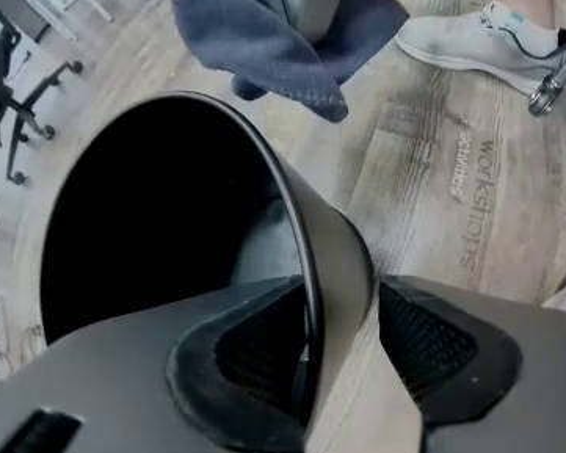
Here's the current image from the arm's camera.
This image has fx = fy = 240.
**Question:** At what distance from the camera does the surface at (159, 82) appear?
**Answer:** around 57.0 centimetres

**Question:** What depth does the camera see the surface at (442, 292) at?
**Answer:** around 7.5 centimetres

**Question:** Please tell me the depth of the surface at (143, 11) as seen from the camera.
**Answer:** around 80.8 centimetres

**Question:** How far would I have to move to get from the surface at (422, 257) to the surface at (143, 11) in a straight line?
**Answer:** around 145.8 centimetres

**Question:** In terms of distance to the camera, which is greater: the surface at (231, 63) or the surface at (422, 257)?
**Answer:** the surface at (422, 257)

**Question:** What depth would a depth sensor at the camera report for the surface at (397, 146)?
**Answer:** around 30.6 centimetres

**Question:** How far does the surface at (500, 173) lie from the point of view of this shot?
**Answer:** around 23.9 centimetres

